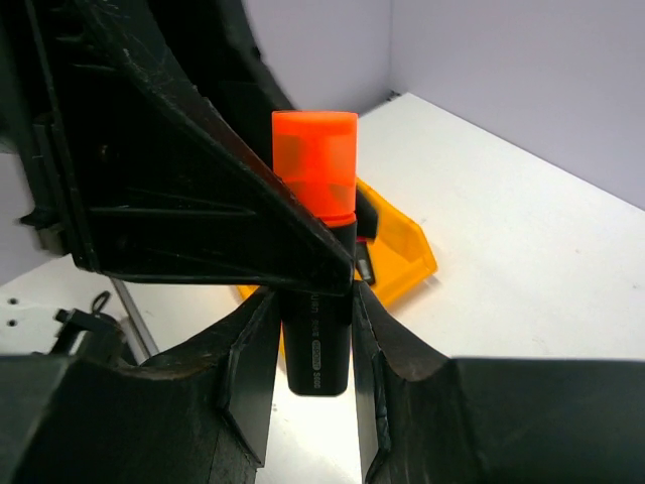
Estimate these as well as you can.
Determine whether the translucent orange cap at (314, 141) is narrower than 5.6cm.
Yes
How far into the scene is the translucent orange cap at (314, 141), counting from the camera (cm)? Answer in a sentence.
The z-distance from the camera to the translucent orange cap at (314, 141) is 11.6cm.
